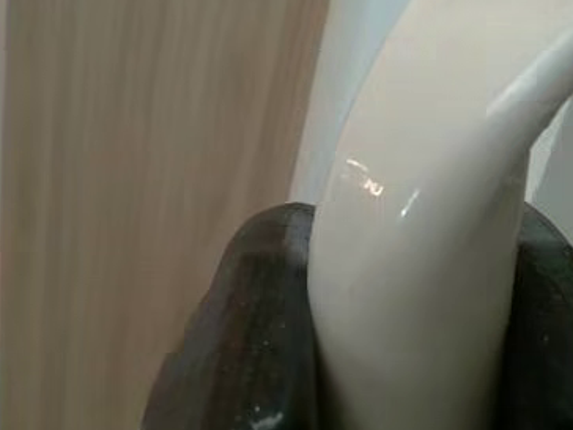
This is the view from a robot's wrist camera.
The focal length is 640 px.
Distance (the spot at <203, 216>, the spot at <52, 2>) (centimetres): 37.7
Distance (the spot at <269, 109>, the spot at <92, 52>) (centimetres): 27.2
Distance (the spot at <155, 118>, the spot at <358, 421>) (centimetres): 86.5
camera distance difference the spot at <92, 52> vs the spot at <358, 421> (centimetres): 75.7
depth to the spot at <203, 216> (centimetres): 100.0
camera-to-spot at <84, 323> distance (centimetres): 98.5
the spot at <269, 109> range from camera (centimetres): 96.5
